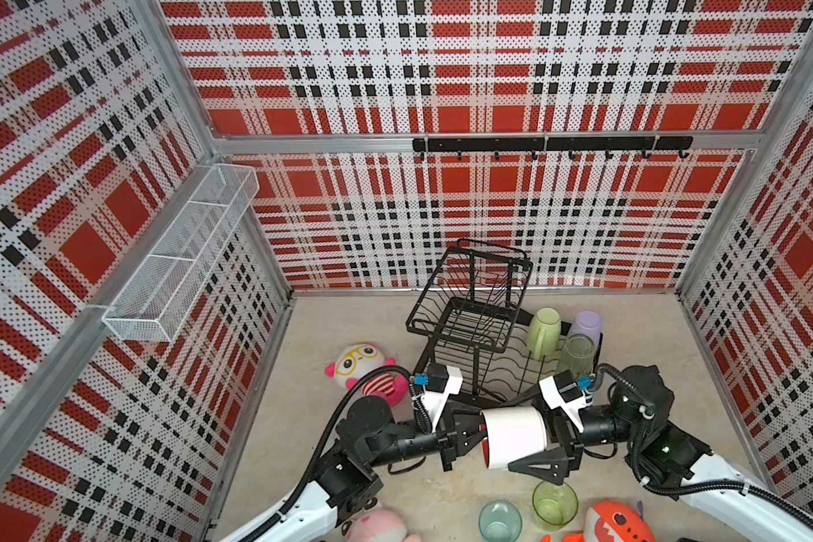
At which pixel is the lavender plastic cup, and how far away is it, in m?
(588, 322), 0.962 m
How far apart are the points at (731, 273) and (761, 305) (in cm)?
14.8
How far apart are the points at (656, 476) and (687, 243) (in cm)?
82.5
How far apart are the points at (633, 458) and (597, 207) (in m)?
0.73
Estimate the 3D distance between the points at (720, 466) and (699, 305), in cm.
80.5
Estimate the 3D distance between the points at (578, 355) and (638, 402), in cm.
38.5
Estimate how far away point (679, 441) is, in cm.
56.3
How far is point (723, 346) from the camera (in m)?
1.09
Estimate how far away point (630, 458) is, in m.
0.55
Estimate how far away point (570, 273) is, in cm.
126.4
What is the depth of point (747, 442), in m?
0.98
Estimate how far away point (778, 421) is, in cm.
90.5
